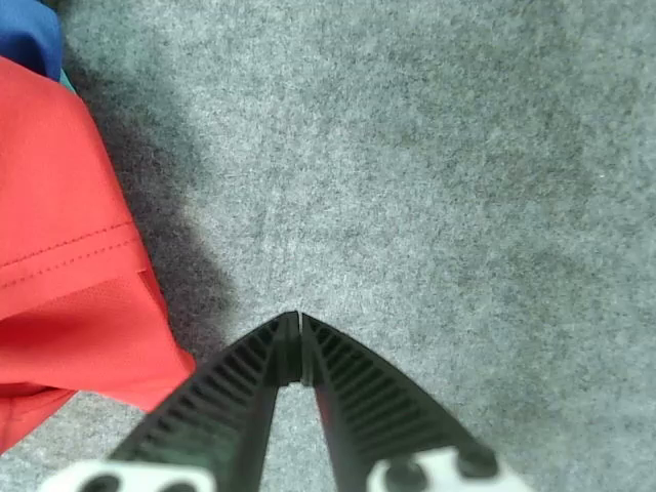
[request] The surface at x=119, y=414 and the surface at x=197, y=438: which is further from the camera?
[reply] the surface at x=119, y=414
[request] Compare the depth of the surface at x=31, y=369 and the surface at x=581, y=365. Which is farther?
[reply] the surface at x=581, y=365
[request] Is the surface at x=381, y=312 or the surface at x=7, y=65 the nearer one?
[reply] the surface at x=7, y=65
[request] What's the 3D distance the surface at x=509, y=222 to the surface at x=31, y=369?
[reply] 20.6 cm
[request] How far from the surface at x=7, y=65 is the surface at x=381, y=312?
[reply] 17.6 cm
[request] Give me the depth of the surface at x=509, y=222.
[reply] 21.6 cm
